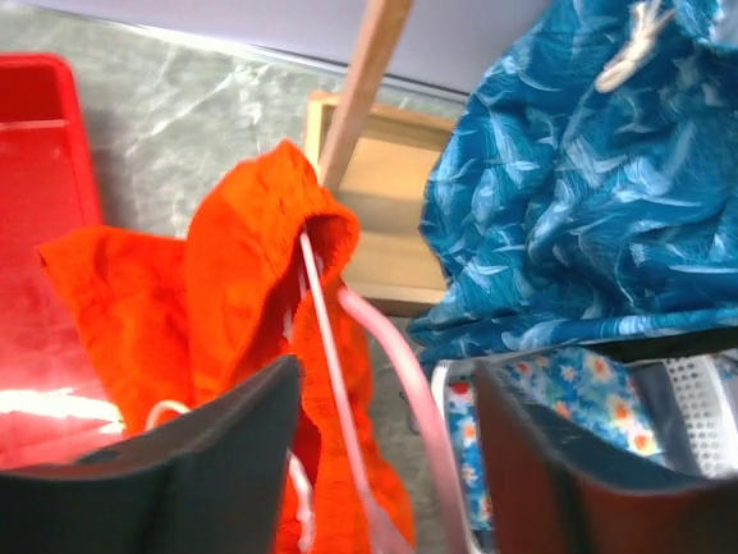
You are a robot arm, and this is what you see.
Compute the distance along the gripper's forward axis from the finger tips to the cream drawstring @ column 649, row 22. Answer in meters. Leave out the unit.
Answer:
0.326
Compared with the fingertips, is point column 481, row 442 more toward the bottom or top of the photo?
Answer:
bottom
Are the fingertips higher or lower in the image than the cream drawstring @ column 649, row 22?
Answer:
lower
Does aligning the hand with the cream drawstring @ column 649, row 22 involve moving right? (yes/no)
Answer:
yes
